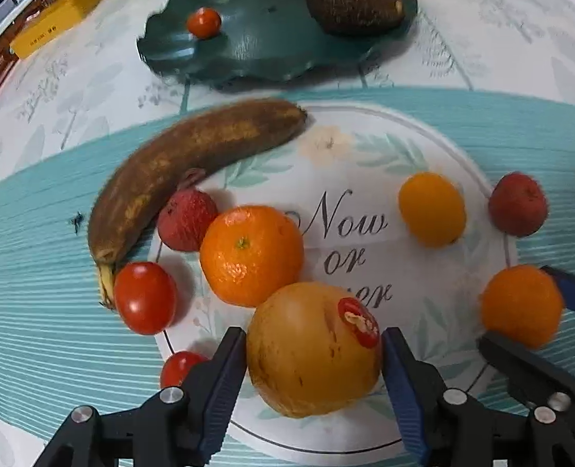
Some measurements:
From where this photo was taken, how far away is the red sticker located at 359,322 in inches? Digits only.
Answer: 4
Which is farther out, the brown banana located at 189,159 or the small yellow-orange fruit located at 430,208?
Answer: brown banana
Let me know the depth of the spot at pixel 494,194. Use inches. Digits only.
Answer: 5
